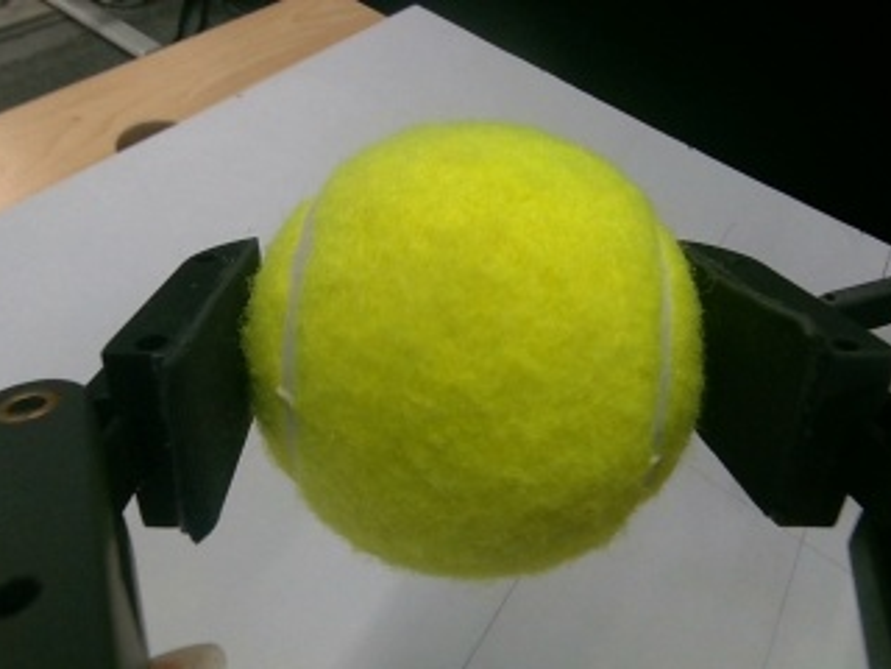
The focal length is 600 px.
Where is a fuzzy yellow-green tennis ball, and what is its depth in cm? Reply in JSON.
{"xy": [469, 341], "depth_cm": 7.2}
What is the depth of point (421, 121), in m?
0.403
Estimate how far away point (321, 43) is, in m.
0.475
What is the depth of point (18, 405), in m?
0.073
